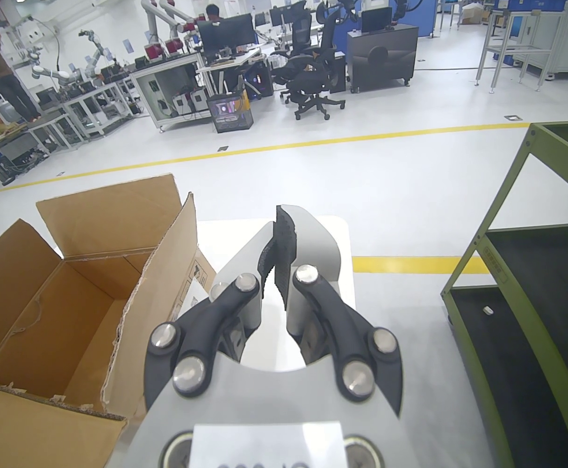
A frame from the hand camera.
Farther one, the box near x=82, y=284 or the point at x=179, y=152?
the point at x=179, y=152
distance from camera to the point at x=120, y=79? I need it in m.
3.95m
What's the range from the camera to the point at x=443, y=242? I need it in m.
1.21m
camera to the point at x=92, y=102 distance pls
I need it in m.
3.84m
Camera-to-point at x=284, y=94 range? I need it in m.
3.45m
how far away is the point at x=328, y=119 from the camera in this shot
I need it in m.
2.56m
